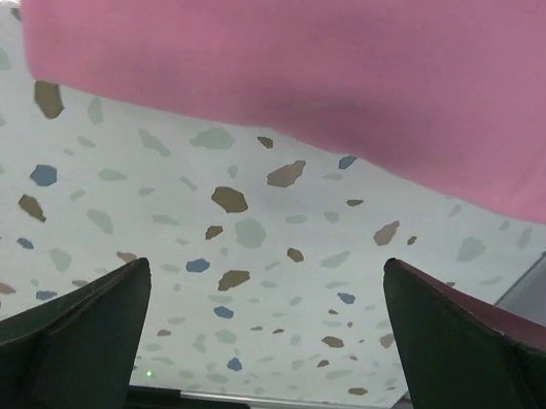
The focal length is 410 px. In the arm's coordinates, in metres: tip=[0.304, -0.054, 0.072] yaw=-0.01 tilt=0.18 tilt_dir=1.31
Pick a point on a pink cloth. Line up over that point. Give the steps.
Pink cloth: at (445, 73)
Where the gripper would land: (260, 161)
Error right in the image: about 0.078 m
Error up in the image: about 0.048 m
Image right, in the arm's axes = (cos(yaw), sin(yaw)) = (cos(-0.01), sin(-0.01)) = (1.000, -0.010)
Image up, in the arm's axes = (-sin(yaw), cos(yaw)) = (0.010, 1.000)
Move = error right * image right + error up * image up = 0.078 * (1.000, -0.010) + 0.048 * (0.010, 1.000) = (0.078, 0.047) m
Target = tip + move = (0.304, -0.054) + (0.078, 0.047) = (0.382, -0.007) m
Length of the move = sqrt(0.078^2 + 0.047^2) = 0.091 m
Lined up before moving (within 0.02 m)? 0.091 >= 0.02, so no
